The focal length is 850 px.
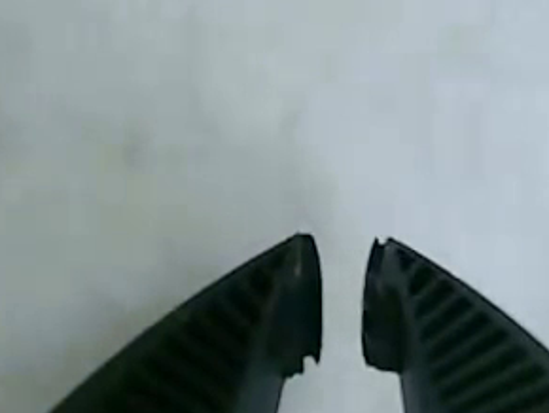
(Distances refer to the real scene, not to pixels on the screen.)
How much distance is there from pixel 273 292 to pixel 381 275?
18 mm

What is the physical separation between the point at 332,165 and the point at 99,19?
1.91 inches

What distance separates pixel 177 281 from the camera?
155 millimetres

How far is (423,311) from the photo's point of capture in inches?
4.44

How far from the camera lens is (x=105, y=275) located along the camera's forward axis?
0.506 ft

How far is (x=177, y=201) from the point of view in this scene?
0.156 metres

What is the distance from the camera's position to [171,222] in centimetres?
15.5

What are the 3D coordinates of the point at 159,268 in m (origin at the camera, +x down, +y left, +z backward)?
(0.011, 0.020, -0.155)

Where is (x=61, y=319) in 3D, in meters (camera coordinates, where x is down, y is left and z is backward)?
(0.019, 0.036, -0.153)

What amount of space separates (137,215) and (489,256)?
0.066 metres

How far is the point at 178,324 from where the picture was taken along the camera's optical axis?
4.37 inches

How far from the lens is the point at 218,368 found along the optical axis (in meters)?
0.103

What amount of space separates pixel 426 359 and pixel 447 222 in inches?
2.37

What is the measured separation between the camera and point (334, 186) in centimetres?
15.9

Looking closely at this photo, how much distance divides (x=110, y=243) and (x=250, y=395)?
0.194 feet

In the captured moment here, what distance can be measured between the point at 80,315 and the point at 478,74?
0.085 metres

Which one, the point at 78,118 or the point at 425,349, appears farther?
the point at 78,118

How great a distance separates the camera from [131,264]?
0.507ft

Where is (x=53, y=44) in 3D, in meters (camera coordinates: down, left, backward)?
(-0.028, 0.038, -0.154)

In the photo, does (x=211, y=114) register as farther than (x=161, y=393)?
Yes
